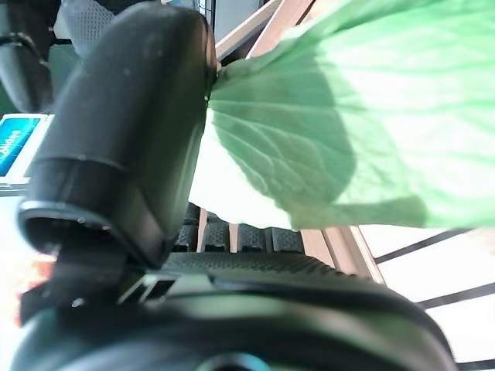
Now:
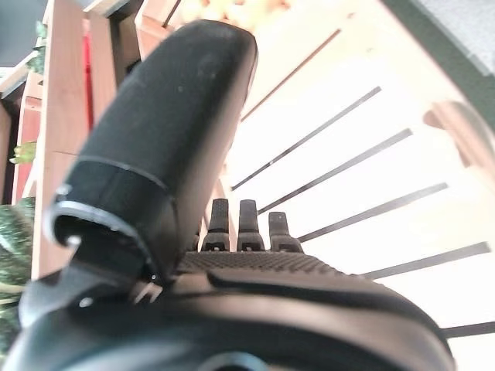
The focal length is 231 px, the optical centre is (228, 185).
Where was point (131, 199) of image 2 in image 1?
on the gripper
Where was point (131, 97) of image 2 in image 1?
moved
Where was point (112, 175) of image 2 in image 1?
on the gripper
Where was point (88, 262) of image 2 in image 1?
on the gripper
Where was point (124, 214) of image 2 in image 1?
on the gripper
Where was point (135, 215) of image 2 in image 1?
on the gripper
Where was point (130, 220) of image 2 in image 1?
on the gripper
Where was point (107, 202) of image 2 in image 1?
on the gripper
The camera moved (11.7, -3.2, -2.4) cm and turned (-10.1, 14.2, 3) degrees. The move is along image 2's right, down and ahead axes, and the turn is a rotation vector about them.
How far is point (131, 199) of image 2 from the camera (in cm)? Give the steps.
Same point in image 1: it moves with the camera, so can't triangulate
Estimated depth ≈ 5.1 cm
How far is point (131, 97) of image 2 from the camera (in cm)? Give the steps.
Same point in image 1: it moved, so can't triangulate
Estimated depth ≈ 6.3 cm
